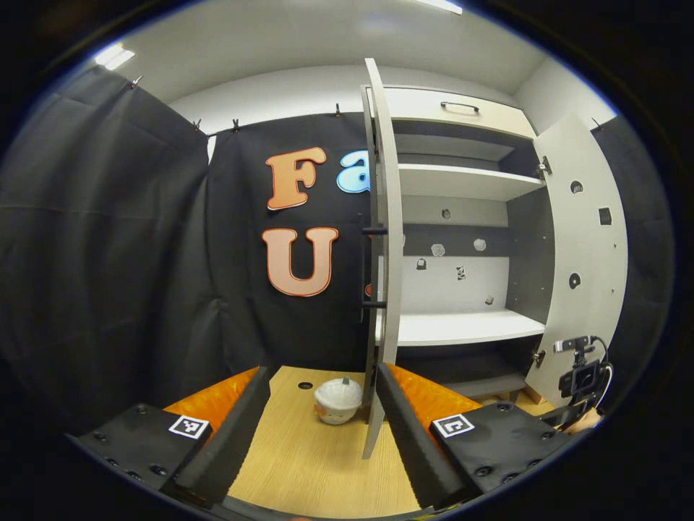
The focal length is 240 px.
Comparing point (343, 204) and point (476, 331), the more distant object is point (343, 204).
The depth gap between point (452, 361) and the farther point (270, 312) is 15 inches.
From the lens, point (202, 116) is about 49 inches away.
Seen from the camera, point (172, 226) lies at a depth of 33 inches.
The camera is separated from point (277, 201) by 42 inches.
